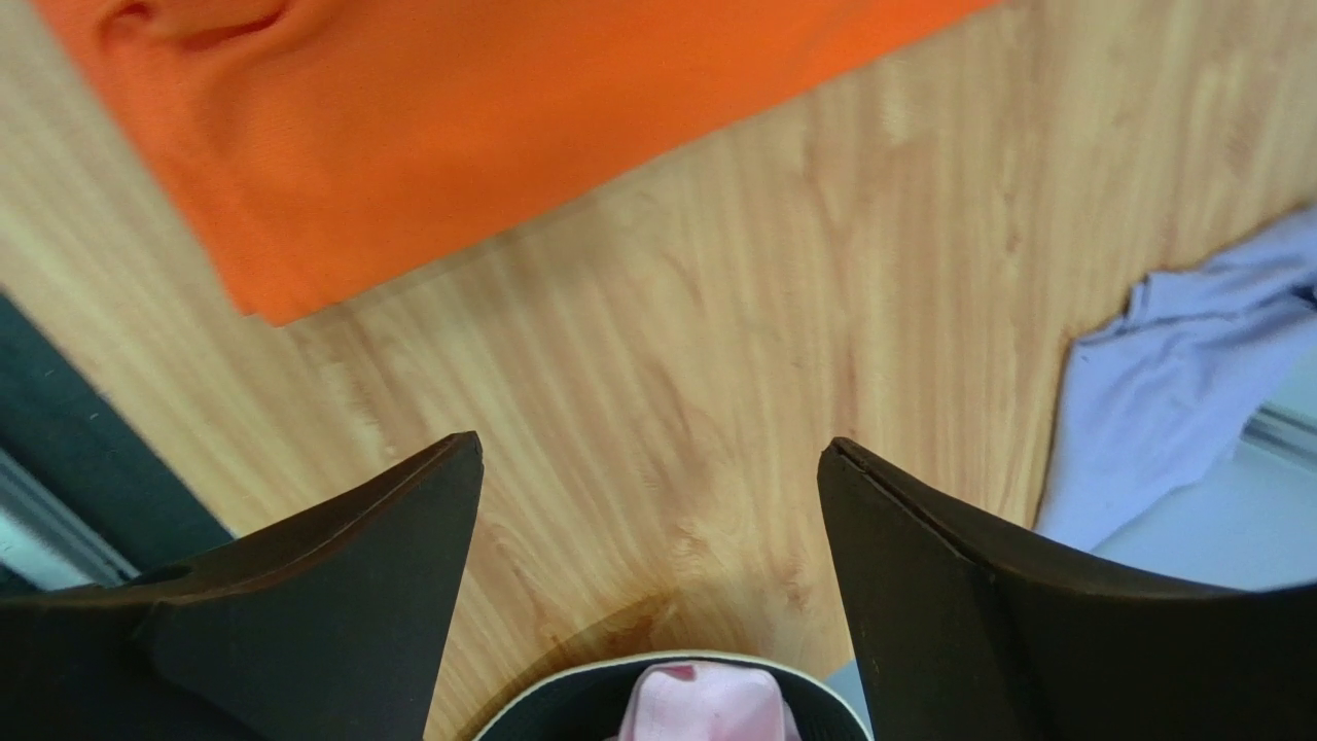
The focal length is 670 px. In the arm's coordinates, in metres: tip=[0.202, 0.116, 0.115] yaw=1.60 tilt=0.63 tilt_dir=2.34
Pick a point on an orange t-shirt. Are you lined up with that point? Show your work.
Orange t-shirt: at (358, 130)
Where the gripper would land if lowered vertically: (509, 297)
Gap right in the image ≈ -0.039 m
Gap up in the image ≈ 0.060 m
Image right, in the arm's axes = (cos(yaw), sin(yaw)) = (cos(1.60), sin(1.60)) = (-0.029, 1.000)
Image up, in the arm's axes = (-sin(yaw), cos(yaw)) = (-1.000, -0.029)
Move = gap right * image right + gap up * image up = -0.039 * (-0.029, 1.000) + 0.060 * (-1.000, -0.029) = (-0.059, -0.041) m
Goal = tip + move = (0.202, 0.116) + (-0.059, -0.041) = (0.143, 0.075) m
Distance to move = sqrt((-0.059)^2 + (-0.041)^2) = 0.072 m
Lined up (within 0.02 m)? 0.072 >= 0.02, so no
